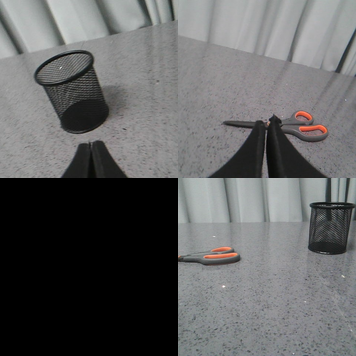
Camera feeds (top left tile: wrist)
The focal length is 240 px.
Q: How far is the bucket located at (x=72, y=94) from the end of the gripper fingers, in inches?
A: Approximately 8.2 in.
